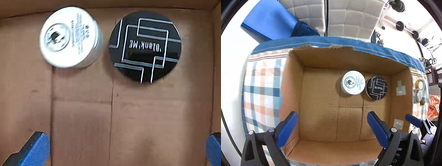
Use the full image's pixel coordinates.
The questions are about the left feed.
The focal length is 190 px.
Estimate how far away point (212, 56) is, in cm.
20.6
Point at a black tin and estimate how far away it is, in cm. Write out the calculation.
Position in the image: (145, 46)
Edges: (113, 28), (176, 64)
Apparent span = √((176 - 113)² + (64 - 28)²) = 73 px
True span ≈ 7.4 cm
Depth = focal length · true span / apparent span = 190 · 7.4 / 73 = 19.3 cm
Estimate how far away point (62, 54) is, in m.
0.19
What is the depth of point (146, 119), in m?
0.21
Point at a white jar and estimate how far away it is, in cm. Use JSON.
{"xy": [70, 36], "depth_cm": 19.1}
